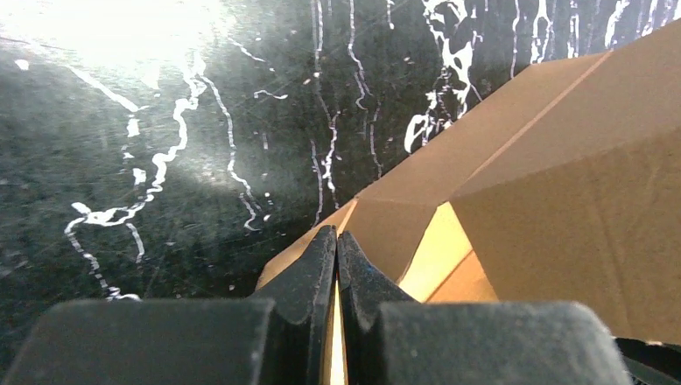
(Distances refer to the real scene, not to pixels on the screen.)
Measured point to point, the point at <312, 233> and the point at <306, 53> are 2.8 inches apart.
Relative to the camera, the point at <97, 157> sits at a depth of 4.2 inches.
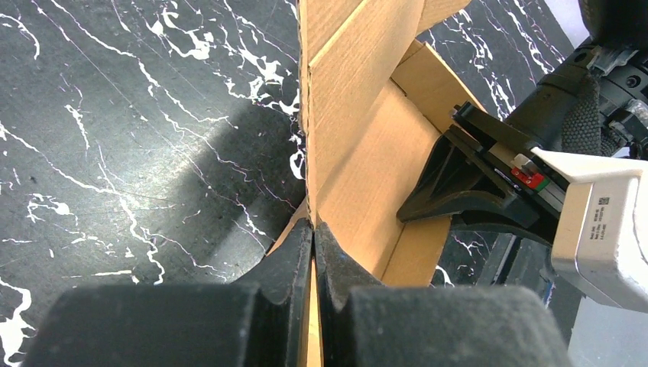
Measured point to point, the point at <95, 99> and the point at <98, 170> are 1.7 inches apart.
Relative to the camera, the point at <181, 203> sits at a depth of 8.2 inches.
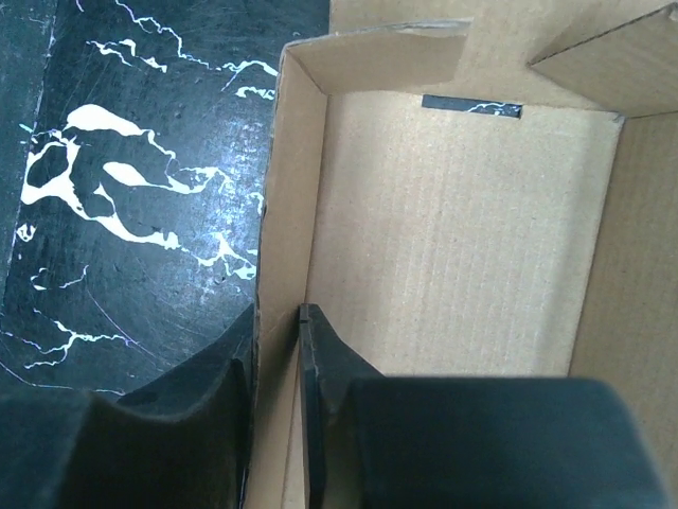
Measured point to point, the point at <152, 62> and the point at <241, 148> are 1.6 inches apart.
Relative to the camera, the point at <646, 417> sits at a depth of 5.0 inches.
